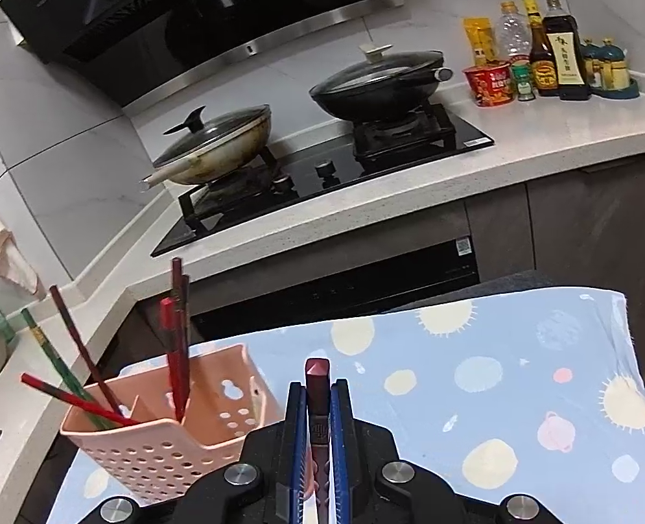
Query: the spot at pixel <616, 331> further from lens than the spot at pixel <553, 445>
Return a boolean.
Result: true
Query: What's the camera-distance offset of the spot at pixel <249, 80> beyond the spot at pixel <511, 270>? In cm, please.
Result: 38.6
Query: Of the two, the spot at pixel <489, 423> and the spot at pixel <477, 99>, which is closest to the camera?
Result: spot at pixel <489, 423>
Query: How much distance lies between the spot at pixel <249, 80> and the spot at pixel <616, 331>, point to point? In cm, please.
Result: 111.3
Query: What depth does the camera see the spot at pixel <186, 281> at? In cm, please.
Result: 27.9
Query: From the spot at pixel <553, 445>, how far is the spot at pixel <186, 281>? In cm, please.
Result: 31.8
